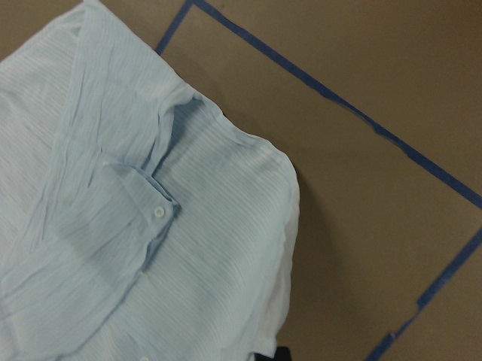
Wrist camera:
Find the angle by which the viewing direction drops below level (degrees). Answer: 77
